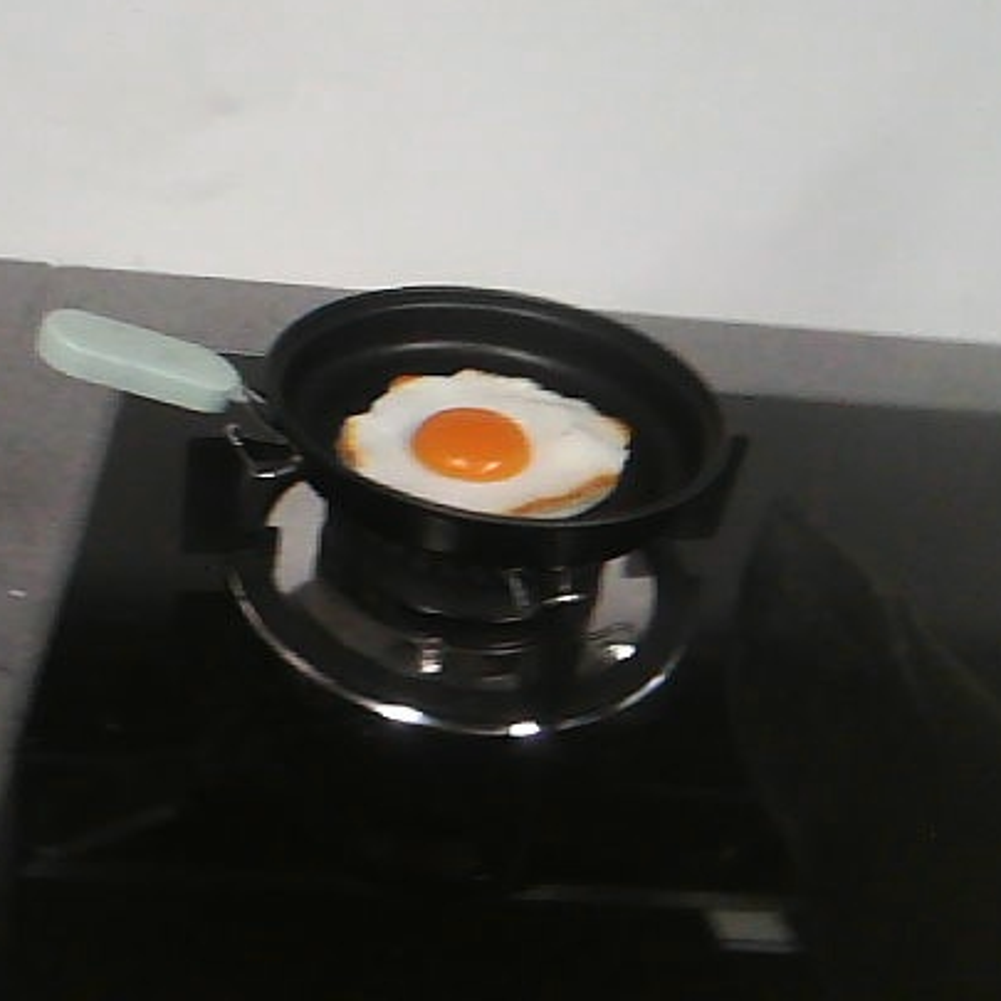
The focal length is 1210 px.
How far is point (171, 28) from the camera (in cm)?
64.2
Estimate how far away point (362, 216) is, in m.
0.701
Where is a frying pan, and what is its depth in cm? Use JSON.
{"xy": [339, 357], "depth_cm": 48.3}
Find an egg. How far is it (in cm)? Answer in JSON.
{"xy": [480, 443], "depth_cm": 42.2}
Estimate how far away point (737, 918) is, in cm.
35.4
